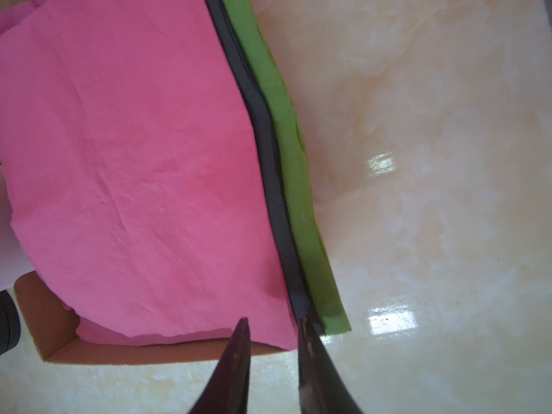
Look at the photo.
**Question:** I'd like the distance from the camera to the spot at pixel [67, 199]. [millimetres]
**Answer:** It's about 142mm away.

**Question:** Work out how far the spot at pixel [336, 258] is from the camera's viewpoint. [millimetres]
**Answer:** Looks like 160mm.

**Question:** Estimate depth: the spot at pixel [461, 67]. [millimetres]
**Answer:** Estimated at 124mm.

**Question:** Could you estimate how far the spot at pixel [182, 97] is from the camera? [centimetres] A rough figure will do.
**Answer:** 11cm, roughly.

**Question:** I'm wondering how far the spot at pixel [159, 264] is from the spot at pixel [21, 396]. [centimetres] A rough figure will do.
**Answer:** Roughly 36cm.

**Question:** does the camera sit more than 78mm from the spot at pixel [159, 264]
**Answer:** Yep.

